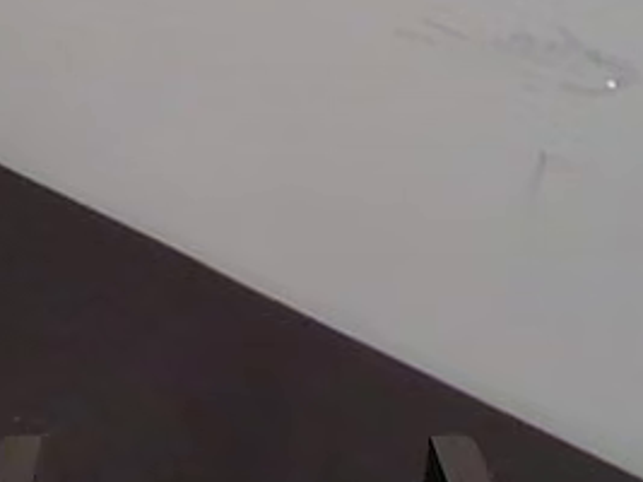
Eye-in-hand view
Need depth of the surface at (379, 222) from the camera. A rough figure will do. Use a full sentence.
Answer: The depth of the surface at (379, 222) is 17 in.
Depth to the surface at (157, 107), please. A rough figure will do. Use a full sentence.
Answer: The surface at (157, 107) lies at roughly 17 in from the camera.
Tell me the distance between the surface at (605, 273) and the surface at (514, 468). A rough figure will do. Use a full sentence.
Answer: The vector from the surface at (605, 273) to the surface at (514, 468) has a length of 4 in.
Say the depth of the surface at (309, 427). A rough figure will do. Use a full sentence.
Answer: The surface at (309, 427) is at a depth of 16 in.
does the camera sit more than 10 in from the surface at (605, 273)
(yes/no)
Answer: Yes
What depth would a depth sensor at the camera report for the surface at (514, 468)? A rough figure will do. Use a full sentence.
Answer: Looking through the camera, the surface at (514, 468) is about 17 in away.
